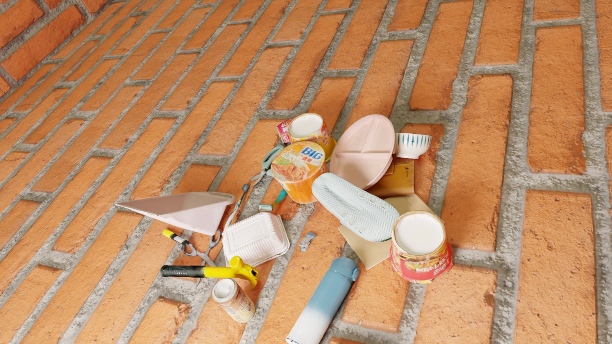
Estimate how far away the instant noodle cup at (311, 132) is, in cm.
128.7
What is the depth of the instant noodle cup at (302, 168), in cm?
119.0
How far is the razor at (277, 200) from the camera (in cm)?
120.5
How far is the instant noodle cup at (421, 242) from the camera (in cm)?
93.6
